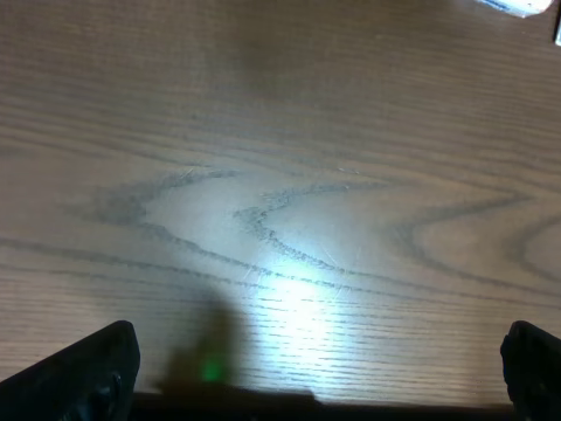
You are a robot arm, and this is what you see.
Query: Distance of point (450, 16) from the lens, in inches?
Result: 9.5 in
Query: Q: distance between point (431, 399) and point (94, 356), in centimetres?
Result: 33.1 cm
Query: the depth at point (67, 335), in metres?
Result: 0.309 m
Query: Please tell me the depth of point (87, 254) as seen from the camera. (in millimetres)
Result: 290 mm
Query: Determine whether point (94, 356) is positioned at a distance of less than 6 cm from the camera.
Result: No
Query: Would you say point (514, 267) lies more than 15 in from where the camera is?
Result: No
